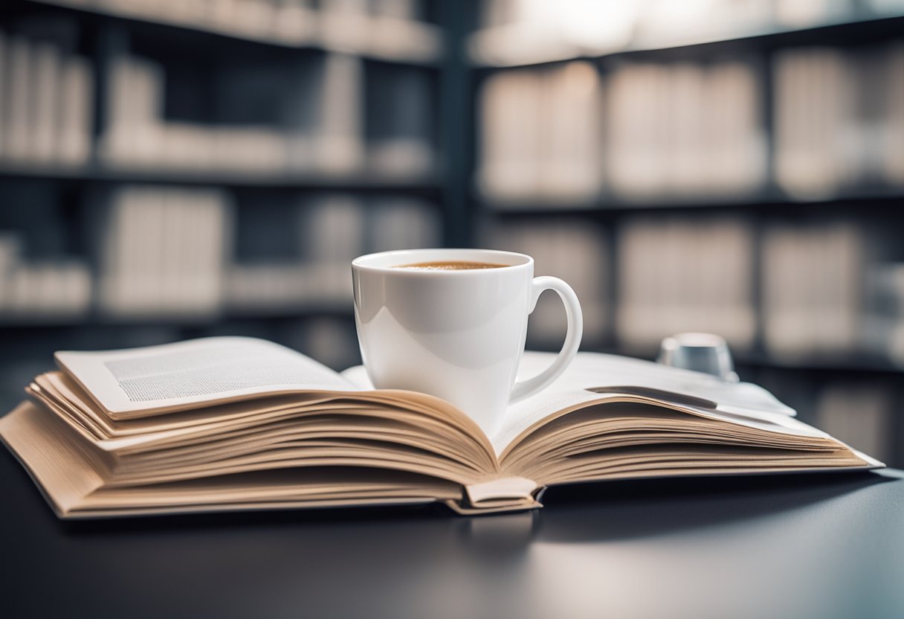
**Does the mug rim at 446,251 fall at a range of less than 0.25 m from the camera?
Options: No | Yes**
No

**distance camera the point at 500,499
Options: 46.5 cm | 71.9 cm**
46.5 cm

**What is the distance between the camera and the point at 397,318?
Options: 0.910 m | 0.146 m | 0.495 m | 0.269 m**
0.495 m

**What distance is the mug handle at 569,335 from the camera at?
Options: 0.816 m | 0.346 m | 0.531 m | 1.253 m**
0.531 m

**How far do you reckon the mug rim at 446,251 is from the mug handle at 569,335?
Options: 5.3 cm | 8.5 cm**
8.5 cm

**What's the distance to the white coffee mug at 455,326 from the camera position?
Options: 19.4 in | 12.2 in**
19.4 in

